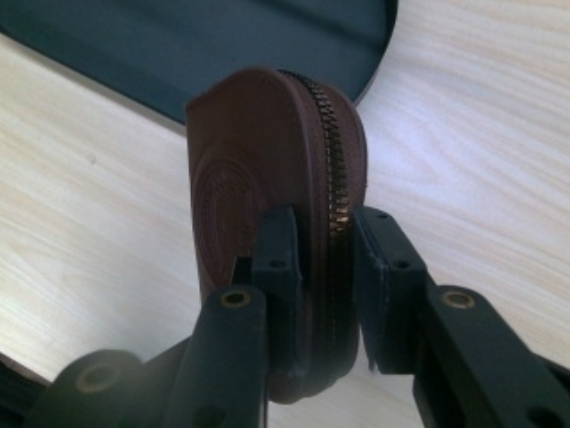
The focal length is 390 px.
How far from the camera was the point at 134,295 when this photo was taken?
0.26m

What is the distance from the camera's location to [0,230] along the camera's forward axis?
0.871 ft

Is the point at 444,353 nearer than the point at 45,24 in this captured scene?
Yes

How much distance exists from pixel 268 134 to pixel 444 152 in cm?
15.8

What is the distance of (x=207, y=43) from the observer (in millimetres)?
242

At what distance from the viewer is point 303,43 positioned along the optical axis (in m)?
0.23

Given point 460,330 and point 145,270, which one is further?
point 145,270

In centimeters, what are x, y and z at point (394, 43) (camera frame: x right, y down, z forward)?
(6.6, -10.3, 23.2)

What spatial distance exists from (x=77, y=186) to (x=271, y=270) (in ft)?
0.75

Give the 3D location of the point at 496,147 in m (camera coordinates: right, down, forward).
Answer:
(0.126, -0.040, 0.229)

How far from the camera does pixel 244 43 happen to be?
0.24m

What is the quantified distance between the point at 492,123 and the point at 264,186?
17.6 cm

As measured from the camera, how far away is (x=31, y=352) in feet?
0.88

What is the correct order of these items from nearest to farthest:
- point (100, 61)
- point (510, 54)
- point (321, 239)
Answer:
1. point (321, 239)
2. point (510, 54)
3. point (100, 61)

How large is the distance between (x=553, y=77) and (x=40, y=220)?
336mm

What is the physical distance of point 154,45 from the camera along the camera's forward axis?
0.25 meters

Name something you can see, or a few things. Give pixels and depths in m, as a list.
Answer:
- brown pouch (268, 179): 0.116 m

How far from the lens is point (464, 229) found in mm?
234
